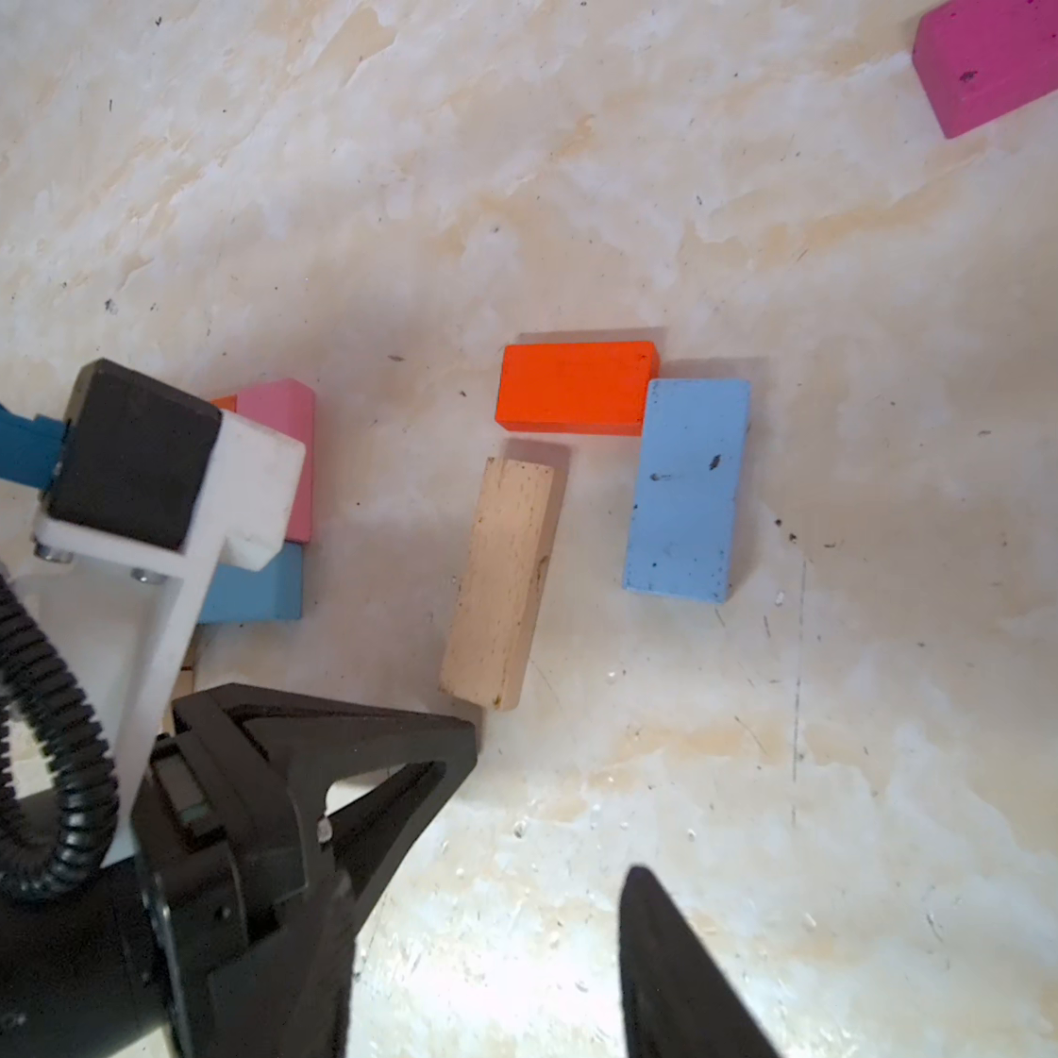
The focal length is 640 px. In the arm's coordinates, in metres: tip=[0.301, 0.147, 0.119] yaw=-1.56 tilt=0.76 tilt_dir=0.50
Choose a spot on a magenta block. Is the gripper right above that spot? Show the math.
Magenta block: pixel (1051, 52)
Where the gripper would land: (622, 800)
Error right in the image: about 0.119 m
Error up in the image: about 0.180 m
Image right, in the arm's axes = (cos(yaw), sin(yaw)) = (cos(-1.56), sin(-1.56)) = (0.011, -1.000)
Image up, in the arm's axes = (-sin(yaw), cos(yaw)) = (1.000, 0.011)
Move = error right * image right + error up * image up = 0.119 * (0.011, -1.000) + 0.180 * (1.000, 0.011) = (0.181, -0.117) m
Goal = tip + move = (0.301, 0.147) + (0.181, -0.117) = (0.482, 0.030) m
Distance to move = sqrt(0.181^2 + (-0.117)^2) = 0.216 m
Lined up (within 0.02 m)? 0.216 >= 0.02, so no
